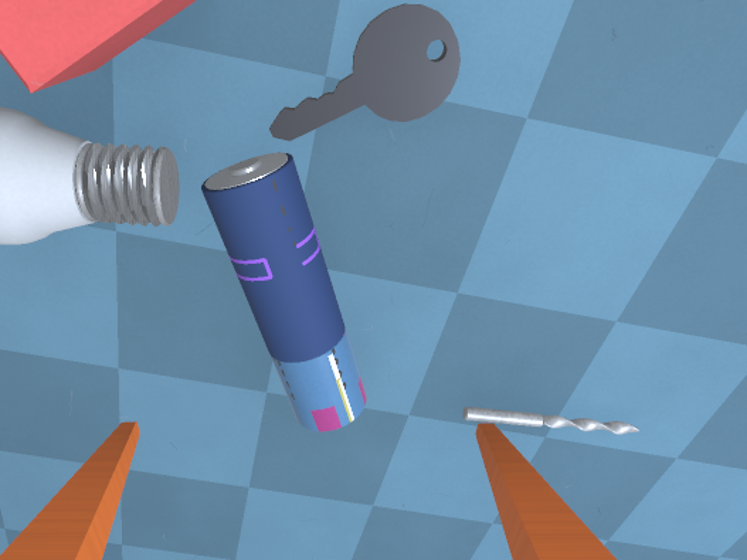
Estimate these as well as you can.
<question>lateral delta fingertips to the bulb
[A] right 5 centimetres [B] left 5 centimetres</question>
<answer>[B] left 5 centimetres</answer>
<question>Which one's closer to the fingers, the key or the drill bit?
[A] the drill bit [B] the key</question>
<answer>[A] the drill bit</answer>
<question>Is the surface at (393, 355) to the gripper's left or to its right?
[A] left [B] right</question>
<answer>[B] right</answer>
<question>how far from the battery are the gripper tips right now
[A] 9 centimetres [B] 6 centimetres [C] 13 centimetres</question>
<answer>[B] 6 centimetres</answer>
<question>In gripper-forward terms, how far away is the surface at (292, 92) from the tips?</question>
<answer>1 centimetre</answer>
